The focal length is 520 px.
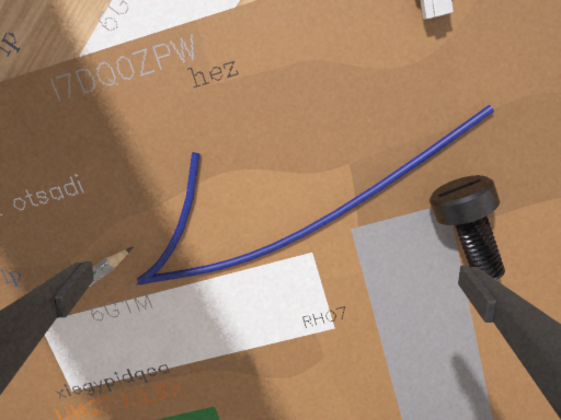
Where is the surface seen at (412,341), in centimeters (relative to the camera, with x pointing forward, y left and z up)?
(29.1, -7.4, -7.4)

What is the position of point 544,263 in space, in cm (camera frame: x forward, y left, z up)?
(27.5, -13.8, -2.8)

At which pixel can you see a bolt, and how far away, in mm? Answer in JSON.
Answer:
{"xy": [470, 212], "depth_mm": 236}

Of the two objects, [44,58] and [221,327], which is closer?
[44,58]

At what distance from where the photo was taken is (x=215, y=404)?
1.010 feet

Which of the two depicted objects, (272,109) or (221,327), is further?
(221,327)

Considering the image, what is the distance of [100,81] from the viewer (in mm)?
253

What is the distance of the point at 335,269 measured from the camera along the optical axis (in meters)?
0.279

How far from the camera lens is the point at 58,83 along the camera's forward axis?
25.4 centimetres

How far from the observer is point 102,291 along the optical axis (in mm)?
287

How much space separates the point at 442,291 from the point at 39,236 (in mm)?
217

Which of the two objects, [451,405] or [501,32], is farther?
[451,405]

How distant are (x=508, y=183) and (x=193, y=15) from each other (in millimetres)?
174

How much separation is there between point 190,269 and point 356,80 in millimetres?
129

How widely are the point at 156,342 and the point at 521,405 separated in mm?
213

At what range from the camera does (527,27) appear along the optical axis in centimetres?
24.0

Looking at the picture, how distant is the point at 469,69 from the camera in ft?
0.808

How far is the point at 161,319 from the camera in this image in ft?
0.957
